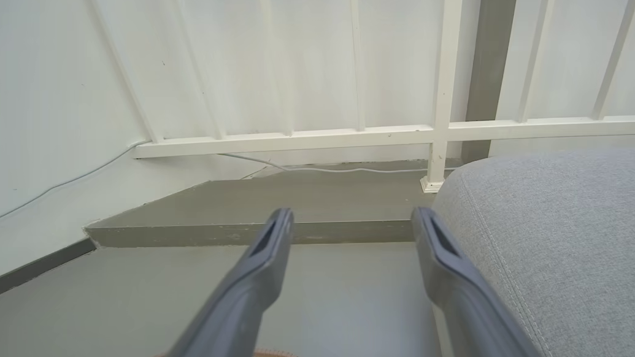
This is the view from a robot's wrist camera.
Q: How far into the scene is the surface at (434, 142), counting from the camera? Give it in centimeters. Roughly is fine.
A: 77 cm
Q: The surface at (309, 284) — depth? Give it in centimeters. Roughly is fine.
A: 70 cm
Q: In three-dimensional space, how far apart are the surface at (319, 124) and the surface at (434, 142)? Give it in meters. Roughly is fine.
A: 0.42 m
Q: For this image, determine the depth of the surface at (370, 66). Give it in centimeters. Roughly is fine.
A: 93 cm
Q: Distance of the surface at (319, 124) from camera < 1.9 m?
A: yes
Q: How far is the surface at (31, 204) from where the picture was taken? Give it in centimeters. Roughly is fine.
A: 81 cm
